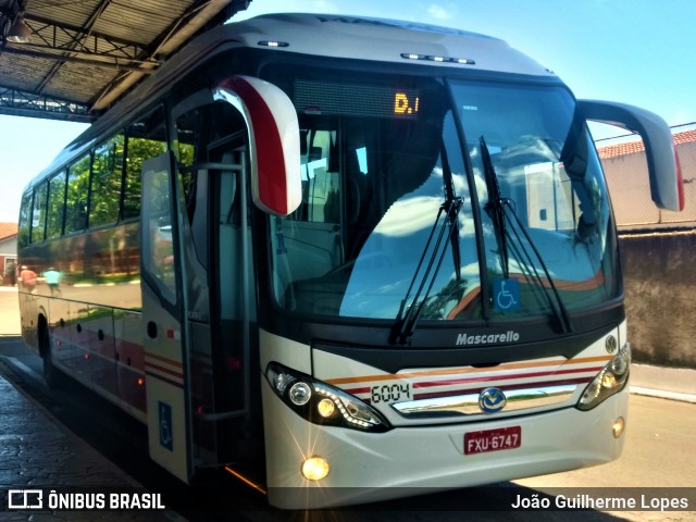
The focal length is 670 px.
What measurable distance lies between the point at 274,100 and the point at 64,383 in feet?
25.4

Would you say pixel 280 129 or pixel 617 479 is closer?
pixel 280 129

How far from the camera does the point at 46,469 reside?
580cm

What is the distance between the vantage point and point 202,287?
4500 mm

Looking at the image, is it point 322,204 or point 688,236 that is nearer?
point 322,204

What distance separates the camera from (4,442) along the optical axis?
6676mm

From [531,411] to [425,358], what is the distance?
0.80m

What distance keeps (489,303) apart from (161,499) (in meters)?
3.02

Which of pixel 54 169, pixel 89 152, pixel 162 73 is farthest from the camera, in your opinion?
pixel 54 169

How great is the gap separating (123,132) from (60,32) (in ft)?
41.1

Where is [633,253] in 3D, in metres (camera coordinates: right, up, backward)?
(4.54, 0.11, -10.67)

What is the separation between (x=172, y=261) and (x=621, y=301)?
302cm

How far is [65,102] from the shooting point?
22828 millimetres

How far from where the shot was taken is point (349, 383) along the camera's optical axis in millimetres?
3650

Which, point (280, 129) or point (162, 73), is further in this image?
point (162, 73)

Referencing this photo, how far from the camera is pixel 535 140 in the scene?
14.7ft

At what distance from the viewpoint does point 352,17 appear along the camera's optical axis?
4.79 meters

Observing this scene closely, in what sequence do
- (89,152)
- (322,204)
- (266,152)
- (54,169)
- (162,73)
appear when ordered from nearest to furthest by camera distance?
(266,152)
(322,204)
(162,73)
(89,152)
(54,169)

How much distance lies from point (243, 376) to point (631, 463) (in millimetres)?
3739

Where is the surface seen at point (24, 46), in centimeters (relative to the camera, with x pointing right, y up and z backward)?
(-791, 525, -1642)

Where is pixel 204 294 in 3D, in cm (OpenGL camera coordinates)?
(-95, -22, -448)

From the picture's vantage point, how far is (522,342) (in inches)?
158

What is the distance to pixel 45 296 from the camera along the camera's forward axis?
31.8 feet
